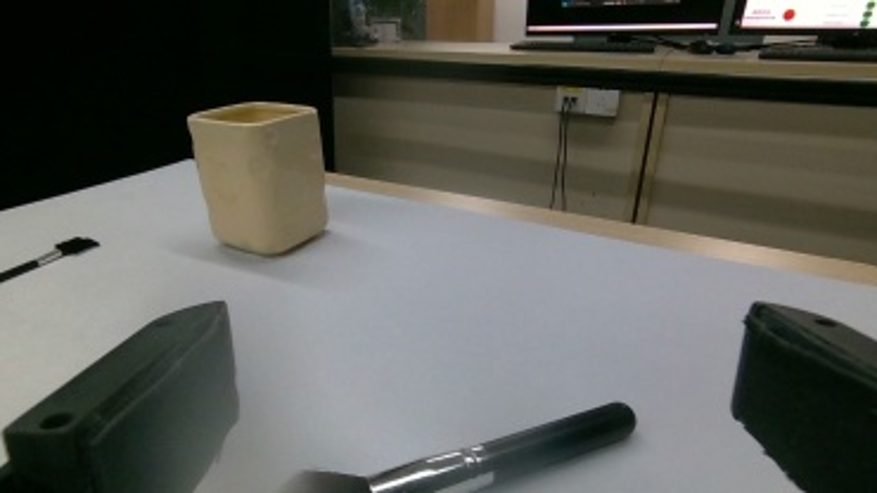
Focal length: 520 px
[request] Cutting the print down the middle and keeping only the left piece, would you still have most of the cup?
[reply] Yes
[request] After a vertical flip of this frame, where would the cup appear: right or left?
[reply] Left
